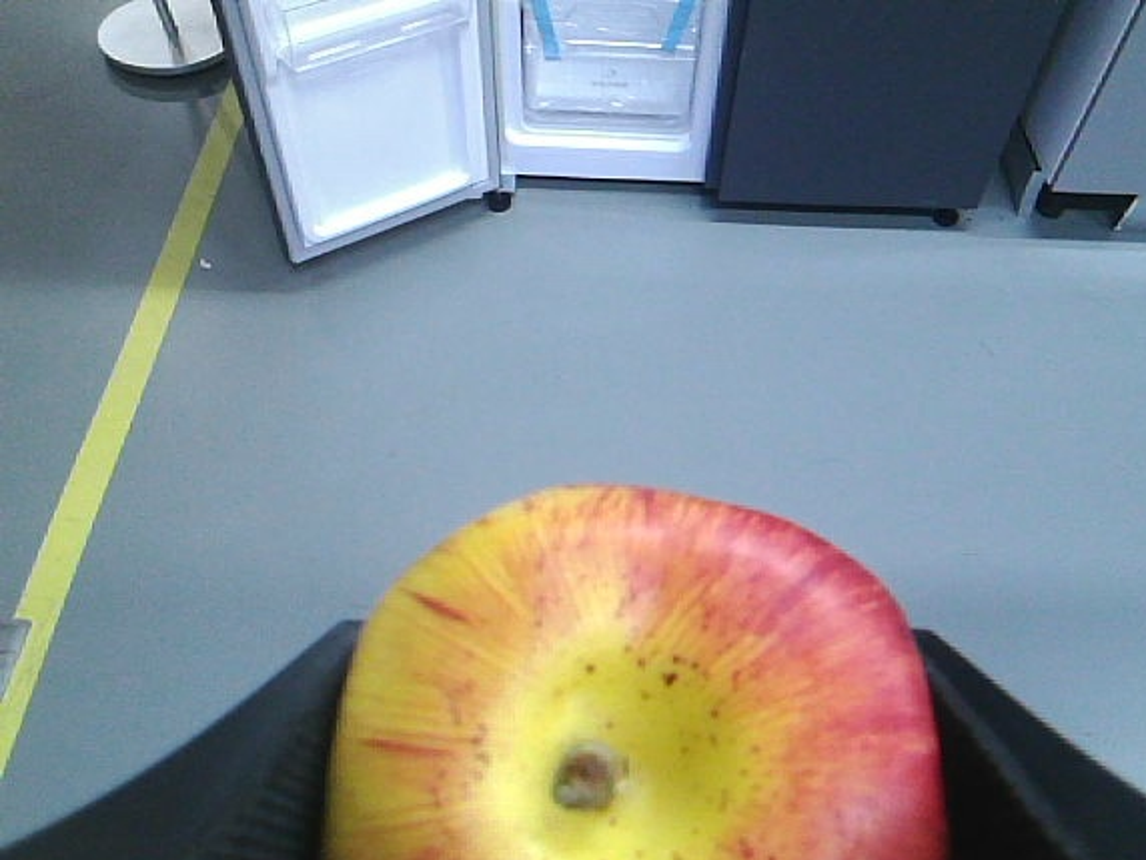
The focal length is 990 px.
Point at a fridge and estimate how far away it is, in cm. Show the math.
Pixel: (393, 111)
Opposite edges: (251, 131), (710, 131)
Size in pixels = 710 − 251 = 459 px
Physical size ≈ 75.8 cm
Distance from the camera = focal length × physical size / size in pixels = 990 × 75.8 / 459 = 163.5 cm
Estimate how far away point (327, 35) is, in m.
1.300
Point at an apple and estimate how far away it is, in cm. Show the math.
Pixel: (634, 732)
Opposite edges: (339, 723), (932, 723)
Size in pixels = 932 − 339 = 593 px
Physical size ≈ 5.8 cm
Distance from the camera = focal length × physical size / size in pixels = 990 × 5.8 / 593 = 9.7 cm
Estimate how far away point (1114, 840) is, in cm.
7.5
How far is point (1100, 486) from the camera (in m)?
1.469
